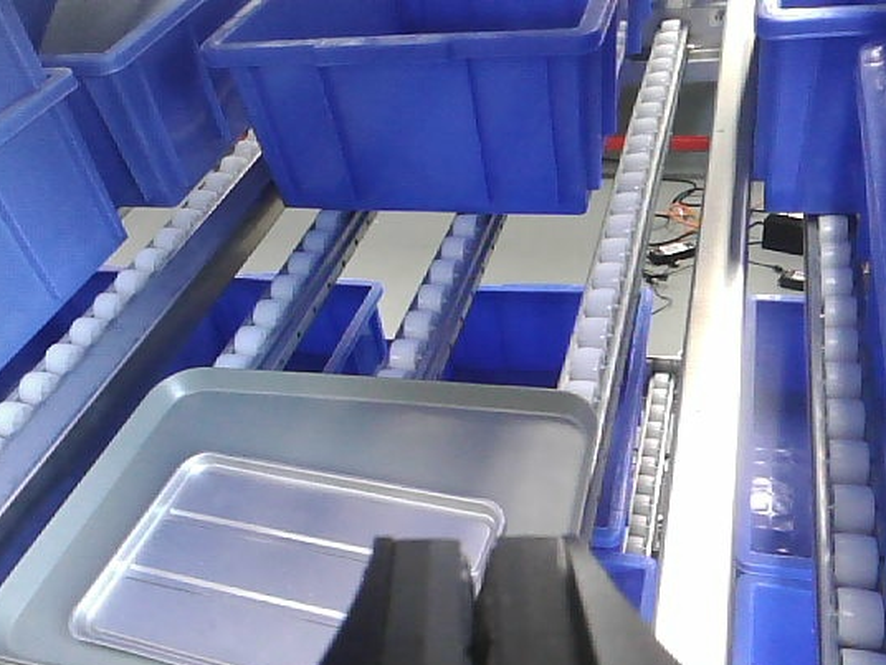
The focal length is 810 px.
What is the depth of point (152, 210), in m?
0.862
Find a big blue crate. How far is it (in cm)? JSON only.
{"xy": [462, 106], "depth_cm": 69.2}
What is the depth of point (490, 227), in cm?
77.8
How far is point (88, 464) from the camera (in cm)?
60.9
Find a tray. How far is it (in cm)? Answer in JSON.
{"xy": [253, 550], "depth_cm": 50.7}
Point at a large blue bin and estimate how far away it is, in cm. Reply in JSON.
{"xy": [28, 222], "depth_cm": 68.9}
